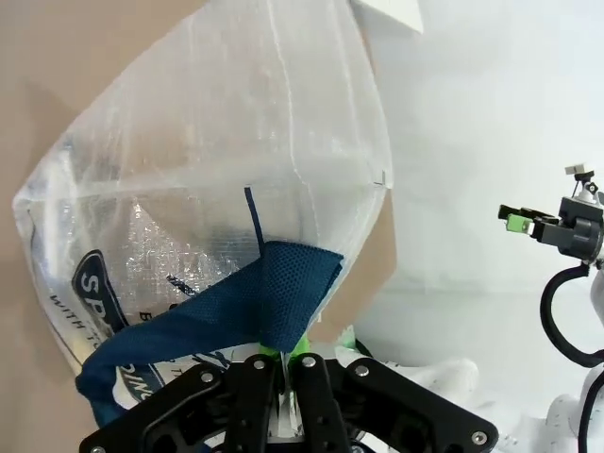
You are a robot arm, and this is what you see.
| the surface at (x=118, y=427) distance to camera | 7.3 centimeters |
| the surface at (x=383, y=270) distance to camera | 84.1 centimeters |
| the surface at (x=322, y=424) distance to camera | 7.5 centimeters |
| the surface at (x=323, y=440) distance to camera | 7.1 centimeters |
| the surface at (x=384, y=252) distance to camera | 84.4 centimeters |
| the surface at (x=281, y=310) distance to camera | 11.4 centimeters |
